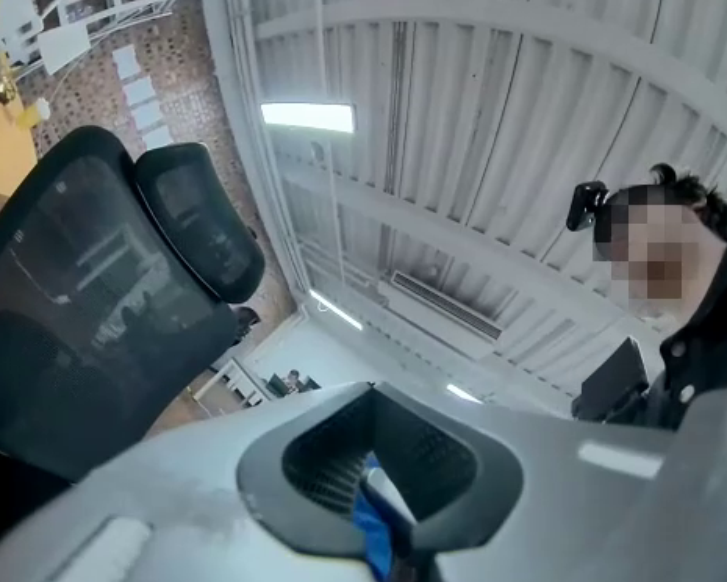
Estimate the camera's range to the spot at pixel (371, 334). Give it in metres. Reply in plain English.
Around 4.09 m.

Estimate the camera's range to the spot at pixel (424, 332). Give it in metres. Reply in plain English.
Around 2.89 m.

Estimate the camera's range to the spot at pixel (377, 305). Give it in metres. Reply in plain English.
Around 3.23 m.

